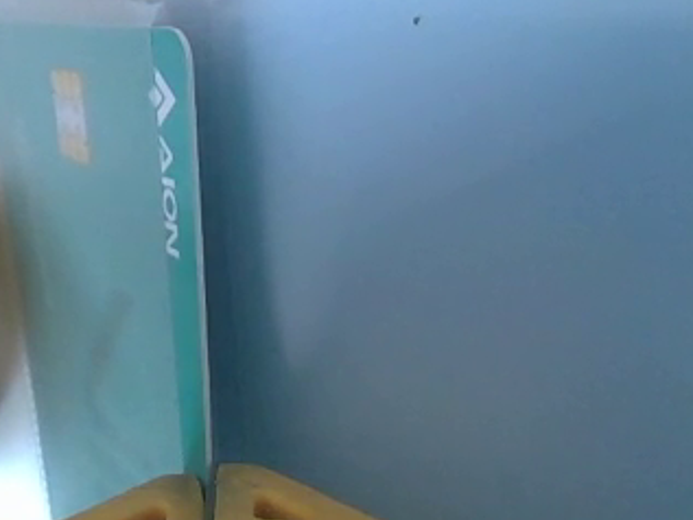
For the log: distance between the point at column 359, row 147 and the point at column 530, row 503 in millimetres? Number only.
36
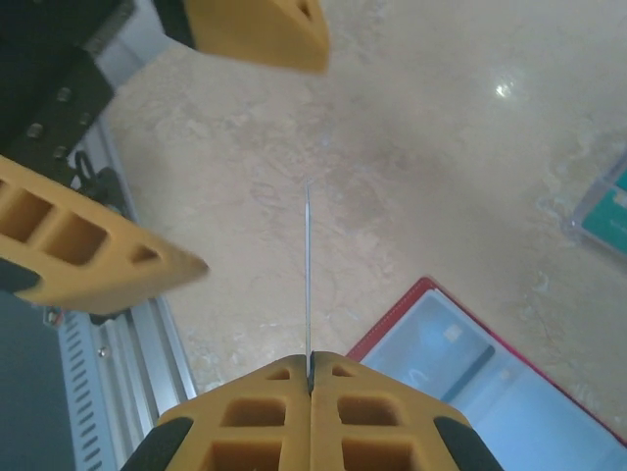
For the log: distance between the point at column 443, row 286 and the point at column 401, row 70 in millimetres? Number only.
220
